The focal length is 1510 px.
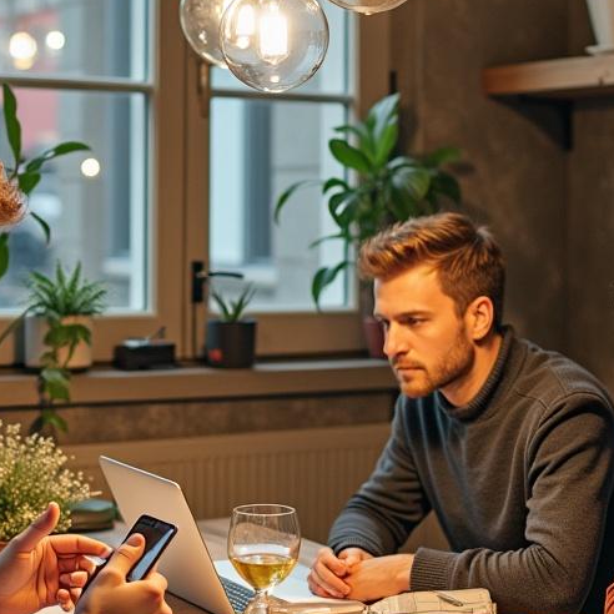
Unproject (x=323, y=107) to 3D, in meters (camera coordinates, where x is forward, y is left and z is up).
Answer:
(4.38, -0.05, 0.58)

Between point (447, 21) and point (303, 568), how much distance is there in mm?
2205

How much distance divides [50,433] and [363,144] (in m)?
1.17

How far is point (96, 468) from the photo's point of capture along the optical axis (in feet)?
12.4

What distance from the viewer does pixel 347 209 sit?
161 inches

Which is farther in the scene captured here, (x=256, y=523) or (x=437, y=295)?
(x=437, y=295)

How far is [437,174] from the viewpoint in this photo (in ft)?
13.4

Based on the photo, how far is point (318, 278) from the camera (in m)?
4.12

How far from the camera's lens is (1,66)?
3800mm

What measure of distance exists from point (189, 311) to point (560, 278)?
1.22 m

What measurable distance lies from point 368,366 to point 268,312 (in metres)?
0.32

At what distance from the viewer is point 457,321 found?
8.75ft

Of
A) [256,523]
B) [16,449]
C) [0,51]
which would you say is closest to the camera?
[256,523]

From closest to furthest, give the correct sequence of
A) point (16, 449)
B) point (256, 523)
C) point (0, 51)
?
1. point (256, 523)
2. point (16, 449)
3. point (0, 51)

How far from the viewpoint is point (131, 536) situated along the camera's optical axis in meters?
1.82

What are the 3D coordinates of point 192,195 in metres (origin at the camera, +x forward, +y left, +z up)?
(4.04, 0.31, 0.30)

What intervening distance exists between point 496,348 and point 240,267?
1.75 metres

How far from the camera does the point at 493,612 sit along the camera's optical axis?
82.0 inches

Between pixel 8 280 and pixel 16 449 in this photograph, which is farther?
pixel 8 280

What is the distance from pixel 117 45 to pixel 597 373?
1.69 meters

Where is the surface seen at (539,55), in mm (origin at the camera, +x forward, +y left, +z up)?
(4532, -696, 752)

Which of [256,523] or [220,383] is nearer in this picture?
[256,523]

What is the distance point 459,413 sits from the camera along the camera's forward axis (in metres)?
2.68
